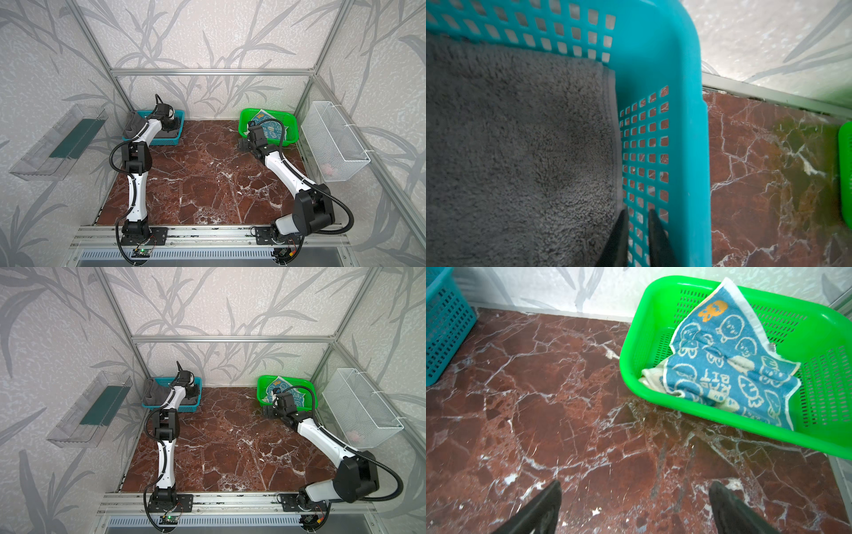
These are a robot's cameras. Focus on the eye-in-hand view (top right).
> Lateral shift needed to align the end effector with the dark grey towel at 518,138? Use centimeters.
9.3 cm left.
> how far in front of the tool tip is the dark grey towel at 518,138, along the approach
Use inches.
1.7 in.
